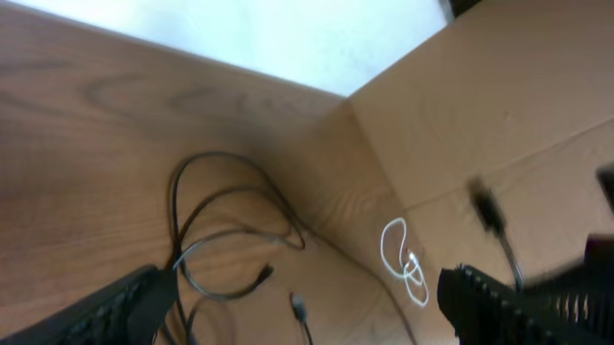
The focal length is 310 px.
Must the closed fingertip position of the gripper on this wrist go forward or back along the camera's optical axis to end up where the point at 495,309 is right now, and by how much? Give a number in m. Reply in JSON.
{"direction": "back", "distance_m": 0.018}

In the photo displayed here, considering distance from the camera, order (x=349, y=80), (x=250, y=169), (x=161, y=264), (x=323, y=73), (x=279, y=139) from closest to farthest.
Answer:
1. (x=161, y=264)
2. (x=250, y=169)
3. (x=279, y=139)
4. (x=323, y=73)
5. (x=349, y=80)

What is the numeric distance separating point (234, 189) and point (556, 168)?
783 millimetres

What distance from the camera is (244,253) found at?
402 mm

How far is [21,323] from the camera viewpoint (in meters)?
0.218

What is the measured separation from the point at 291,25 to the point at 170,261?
441 mm

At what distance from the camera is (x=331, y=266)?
534 millimetres

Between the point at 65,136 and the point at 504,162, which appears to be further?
the point at 504,162

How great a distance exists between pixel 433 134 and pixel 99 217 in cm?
84.2

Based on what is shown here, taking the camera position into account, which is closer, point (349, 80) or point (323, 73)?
point (323, 73)

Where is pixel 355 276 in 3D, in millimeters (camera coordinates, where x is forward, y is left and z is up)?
(579, -86, -193)

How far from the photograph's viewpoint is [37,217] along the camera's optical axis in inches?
9.95

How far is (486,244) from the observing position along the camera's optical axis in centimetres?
85.9

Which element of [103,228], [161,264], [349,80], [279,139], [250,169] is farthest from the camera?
[349,80]

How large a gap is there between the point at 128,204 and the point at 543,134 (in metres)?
0.897

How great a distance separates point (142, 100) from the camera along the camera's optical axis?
388 mm

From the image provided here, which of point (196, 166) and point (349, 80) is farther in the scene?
point (349, 80)

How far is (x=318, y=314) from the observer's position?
456 mm

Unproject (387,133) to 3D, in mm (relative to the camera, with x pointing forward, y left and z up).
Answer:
(976, -243, 123)

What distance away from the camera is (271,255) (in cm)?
43.7

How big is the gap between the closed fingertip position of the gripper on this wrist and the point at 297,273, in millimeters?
385

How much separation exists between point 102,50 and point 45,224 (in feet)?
0.751

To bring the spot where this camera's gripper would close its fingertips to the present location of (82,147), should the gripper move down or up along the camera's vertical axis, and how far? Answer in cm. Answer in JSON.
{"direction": "up", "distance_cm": 5.9}

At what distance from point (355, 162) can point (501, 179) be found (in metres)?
0.391

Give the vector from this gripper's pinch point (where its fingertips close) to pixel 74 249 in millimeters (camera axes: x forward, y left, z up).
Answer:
(166, 198, -31)

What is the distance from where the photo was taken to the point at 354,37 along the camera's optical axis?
70.2 centimetres

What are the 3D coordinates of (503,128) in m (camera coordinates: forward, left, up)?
(0.809, -0.507, 0.115)
